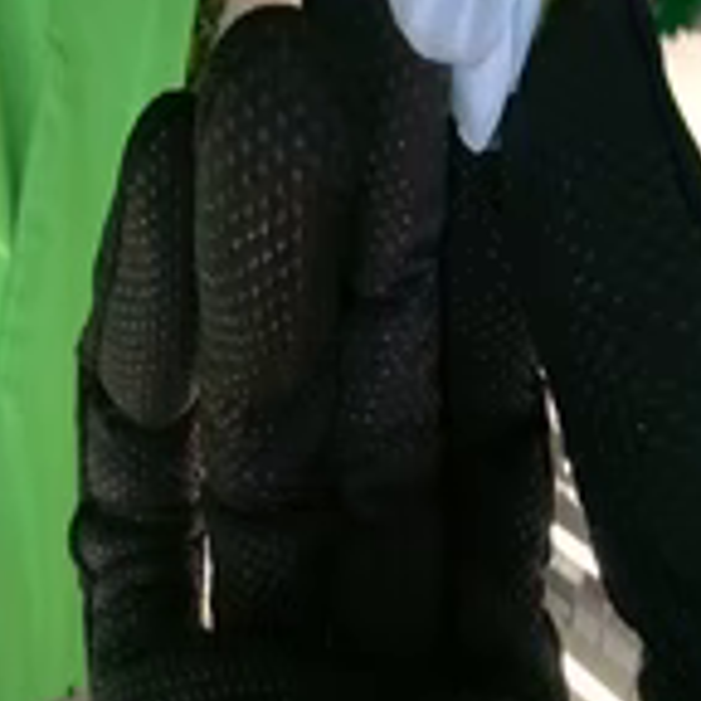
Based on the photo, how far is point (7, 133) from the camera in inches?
42.17

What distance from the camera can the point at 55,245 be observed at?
119.5cm

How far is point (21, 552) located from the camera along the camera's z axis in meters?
1.24

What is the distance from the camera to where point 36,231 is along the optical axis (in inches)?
45.10

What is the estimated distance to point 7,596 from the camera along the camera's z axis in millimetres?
1222

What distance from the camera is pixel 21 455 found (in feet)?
3.95

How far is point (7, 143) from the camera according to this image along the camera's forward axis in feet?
3.53

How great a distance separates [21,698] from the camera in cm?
129.1

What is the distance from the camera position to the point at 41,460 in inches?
49.30
